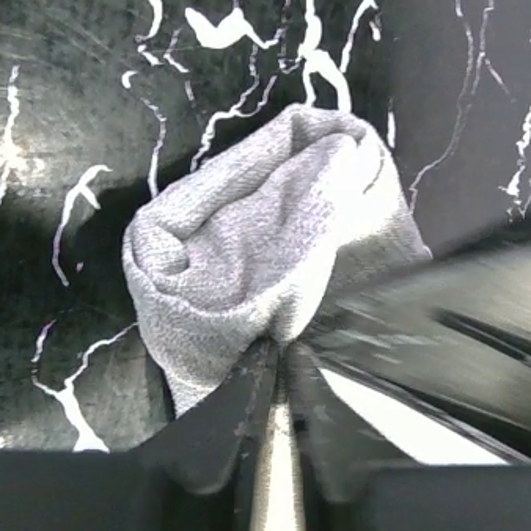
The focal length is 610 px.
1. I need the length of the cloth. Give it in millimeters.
71
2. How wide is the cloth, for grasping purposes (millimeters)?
44
